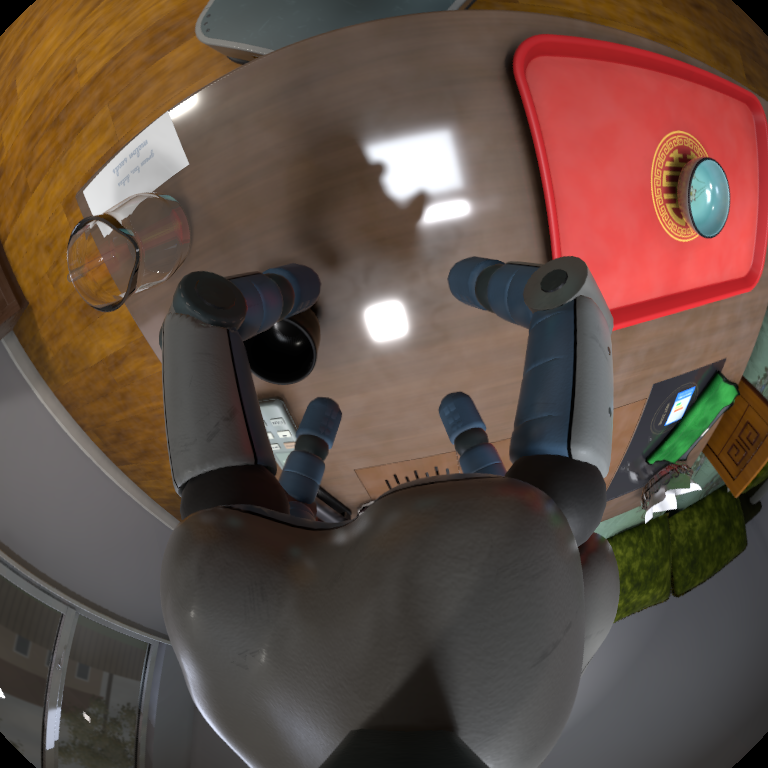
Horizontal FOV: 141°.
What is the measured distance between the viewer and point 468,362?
295mm

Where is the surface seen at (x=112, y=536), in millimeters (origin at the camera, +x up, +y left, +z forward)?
(-974, 1733, 1285)

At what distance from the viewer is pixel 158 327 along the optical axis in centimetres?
25.9

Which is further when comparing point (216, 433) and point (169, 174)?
point (169, 174)

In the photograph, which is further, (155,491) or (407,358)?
(155,491)

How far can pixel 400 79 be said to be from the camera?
0.143 metres

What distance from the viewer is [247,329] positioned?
0.086 m

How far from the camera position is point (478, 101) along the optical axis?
0.151 m

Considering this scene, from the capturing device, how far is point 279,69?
13.1 cm

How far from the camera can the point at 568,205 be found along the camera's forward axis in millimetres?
194

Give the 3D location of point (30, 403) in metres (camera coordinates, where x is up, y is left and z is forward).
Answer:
(-0.109, 1.984, 0.929)

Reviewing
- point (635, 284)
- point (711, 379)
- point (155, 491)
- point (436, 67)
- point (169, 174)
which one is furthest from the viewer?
point (155, 491)

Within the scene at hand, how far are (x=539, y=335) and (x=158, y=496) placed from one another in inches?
95.20

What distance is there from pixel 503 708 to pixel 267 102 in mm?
284

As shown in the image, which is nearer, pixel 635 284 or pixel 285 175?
pixel 285 175

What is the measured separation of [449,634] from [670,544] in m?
1.925

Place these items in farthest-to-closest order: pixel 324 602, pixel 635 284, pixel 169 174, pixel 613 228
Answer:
pixel 635 284 > pixel 613 228 > pixel 169 174 > pixel 324 602

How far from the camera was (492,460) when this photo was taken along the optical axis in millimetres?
145

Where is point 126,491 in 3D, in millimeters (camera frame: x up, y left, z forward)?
(-727, 1741, 1518)

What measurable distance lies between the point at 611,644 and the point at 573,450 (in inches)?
87.67

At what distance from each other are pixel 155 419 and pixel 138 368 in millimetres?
305

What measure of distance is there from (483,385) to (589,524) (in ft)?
0.916

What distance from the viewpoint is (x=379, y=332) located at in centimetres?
27.3
